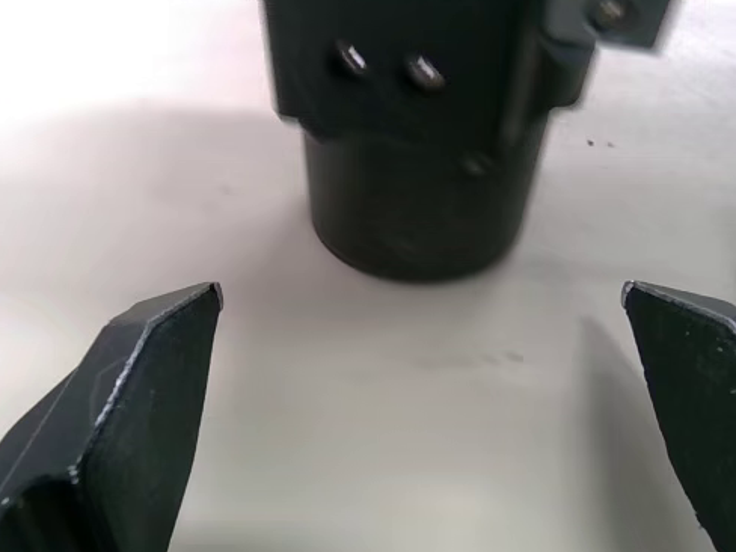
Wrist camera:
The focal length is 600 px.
Can you measure the spot at column 147, row 543 to the spot at column 594, row 424, in inches?
Answer:
2.7 inches
Going by depth from the camera, is the spot at column 290, row 2 the nearer one relative to the spot at column 522, row 225?
Answer:
yes
Report the point-to-point distance between the spot at column 169, row 512 and the spot at column 522, row 225. (in inches)
Answer:
3.2 inches
depth of the spot at column 594, row 424 relative to the spot at column 147, row 543, how much more
(in inches)
Answer:
1.1 inches
